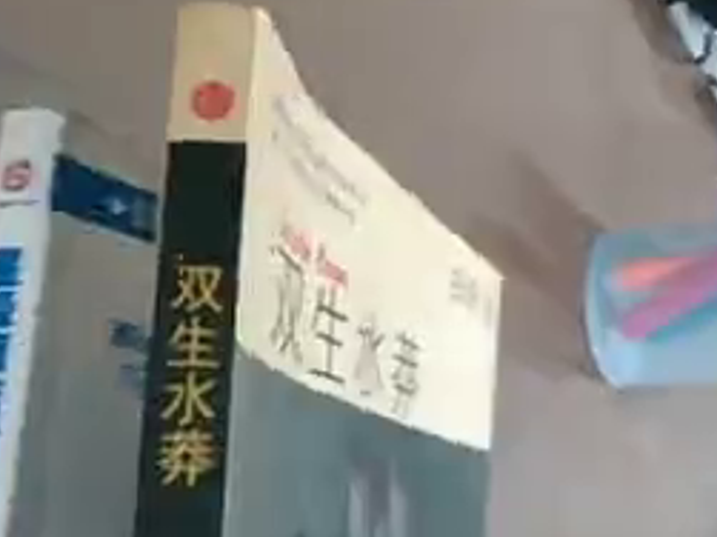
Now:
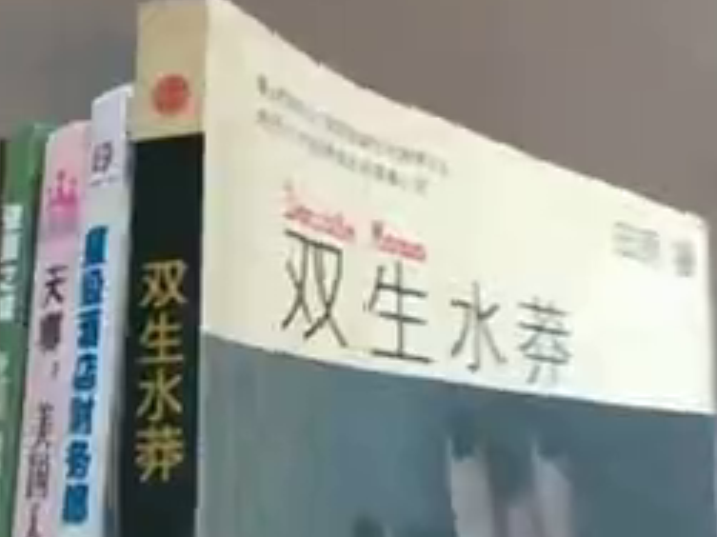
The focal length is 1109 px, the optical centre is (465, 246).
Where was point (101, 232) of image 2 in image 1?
[13, 254]
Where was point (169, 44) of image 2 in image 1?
moved
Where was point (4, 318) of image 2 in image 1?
out of view
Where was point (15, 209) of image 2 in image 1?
out of view
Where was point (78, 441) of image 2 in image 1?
out of view
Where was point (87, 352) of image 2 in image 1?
out of view
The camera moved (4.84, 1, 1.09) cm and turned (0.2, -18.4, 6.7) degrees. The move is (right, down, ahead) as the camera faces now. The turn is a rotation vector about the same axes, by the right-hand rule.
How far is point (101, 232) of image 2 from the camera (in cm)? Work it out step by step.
In image 1: (13, 254)
Lens distortion: small
Corrected for the turn = (13, 254) rotated by (-0.2, 18.4, -6.7) degrees = (395, 286)
Parallax in x = 395 − 101 = 294 px
Pixels from centre = 395 − 465 = -70 px
Depth = (focal length × move right − pixels from centre × move ahead) ÷ parallax = (1109 × 4.84 − (-70) × 1.09) ÷ 294 = (5367.56 − (-76.3)) ÷ 294 = 5443.86 ÷ 294 = 18.5 cm
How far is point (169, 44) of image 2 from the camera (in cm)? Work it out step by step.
In image 1: it moved, so can't triangulate
Depth ≈ 18.0 cm
